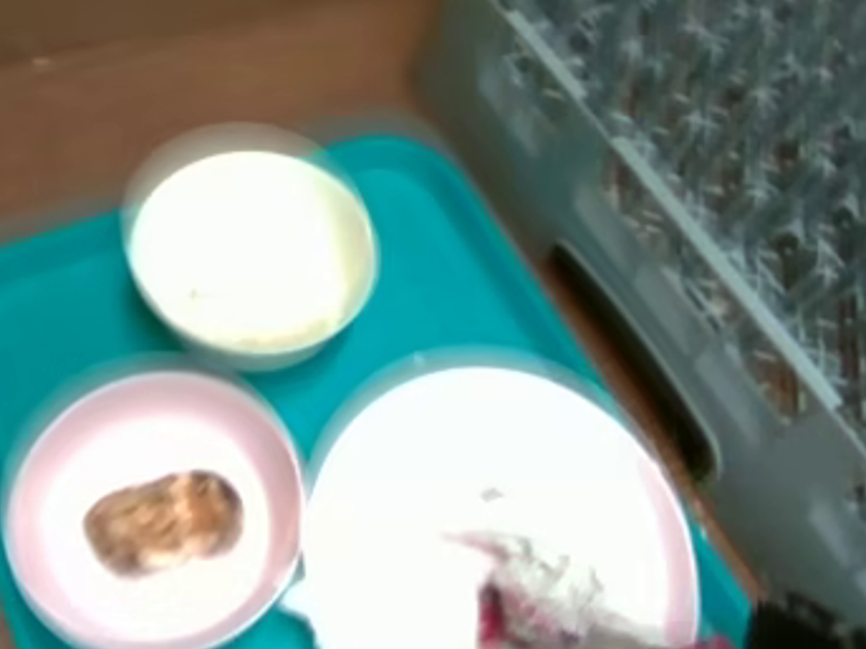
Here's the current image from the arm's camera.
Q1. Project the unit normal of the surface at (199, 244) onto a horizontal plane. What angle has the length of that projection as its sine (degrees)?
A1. 38

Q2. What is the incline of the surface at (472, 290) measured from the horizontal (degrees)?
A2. 1

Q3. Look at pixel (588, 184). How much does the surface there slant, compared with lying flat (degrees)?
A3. 84

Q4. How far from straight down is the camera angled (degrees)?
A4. 32

